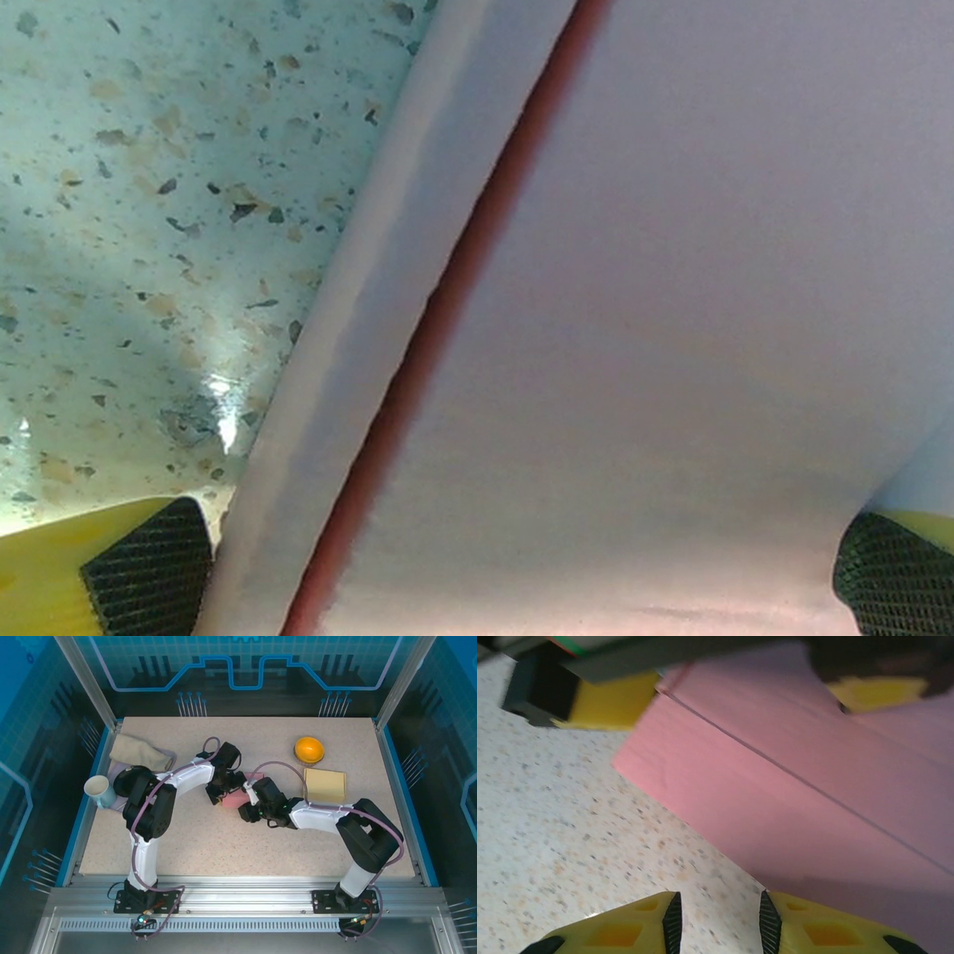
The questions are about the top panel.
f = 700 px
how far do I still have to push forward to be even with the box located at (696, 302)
Approximately 0.021 meters.
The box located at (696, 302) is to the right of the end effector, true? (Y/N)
Y
